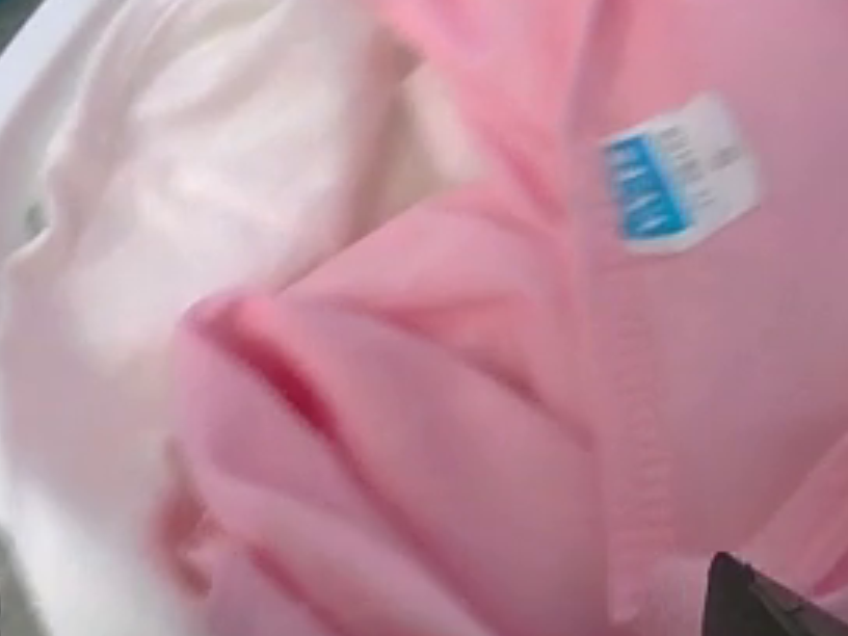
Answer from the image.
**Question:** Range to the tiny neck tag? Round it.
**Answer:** 22 centimetres.

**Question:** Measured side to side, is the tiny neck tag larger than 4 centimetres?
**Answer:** No.

